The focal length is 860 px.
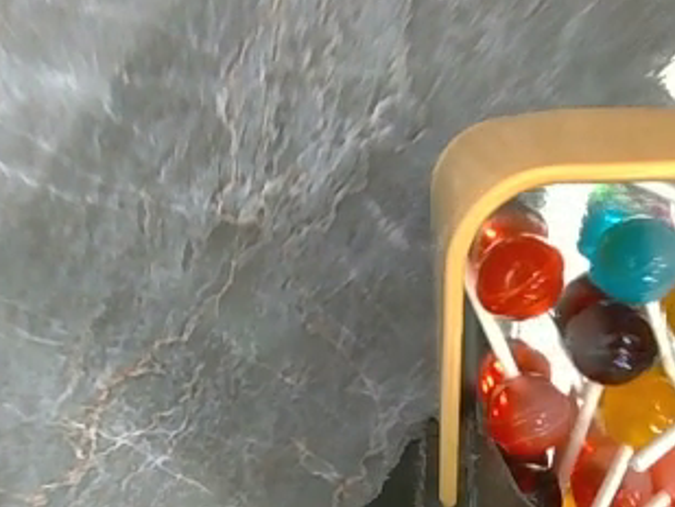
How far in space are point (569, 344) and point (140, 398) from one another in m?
0.09

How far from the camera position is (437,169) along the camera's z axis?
6.48 inches

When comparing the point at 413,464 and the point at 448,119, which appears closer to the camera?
the point at 413,464

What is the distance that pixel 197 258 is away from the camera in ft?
0.61

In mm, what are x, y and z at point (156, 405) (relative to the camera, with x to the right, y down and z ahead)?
(-39, 33, 191)

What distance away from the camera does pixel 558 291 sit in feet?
0.49

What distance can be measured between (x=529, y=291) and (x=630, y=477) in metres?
0.04

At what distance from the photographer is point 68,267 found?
0.19 meters

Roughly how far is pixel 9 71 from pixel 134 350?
2.38 inches

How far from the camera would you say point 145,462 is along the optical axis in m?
0.19

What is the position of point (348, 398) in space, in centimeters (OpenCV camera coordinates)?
(0.3, 3.2, 18.6)

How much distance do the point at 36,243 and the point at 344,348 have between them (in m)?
0.07

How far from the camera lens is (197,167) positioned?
0.597 ft

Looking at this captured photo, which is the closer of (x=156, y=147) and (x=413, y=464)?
(x=413, y=464)

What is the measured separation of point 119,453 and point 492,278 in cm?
9.5

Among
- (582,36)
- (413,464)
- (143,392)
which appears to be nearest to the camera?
(413,464)

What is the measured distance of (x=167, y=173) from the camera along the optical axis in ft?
0.60

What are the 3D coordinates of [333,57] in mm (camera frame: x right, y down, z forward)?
(0, -38, 176)

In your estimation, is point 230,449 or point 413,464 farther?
point 230,449

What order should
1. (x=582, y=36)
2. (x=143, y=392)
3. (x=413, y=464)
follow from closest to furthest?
(x=413, y=464)
(x=582, y=36)
(x=143, y=392)

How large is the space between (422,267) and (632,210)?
4.7 centimetres

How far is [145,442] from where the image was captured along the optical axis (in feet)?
0.63

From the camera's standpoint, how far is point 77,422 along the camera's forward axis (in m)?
0.19
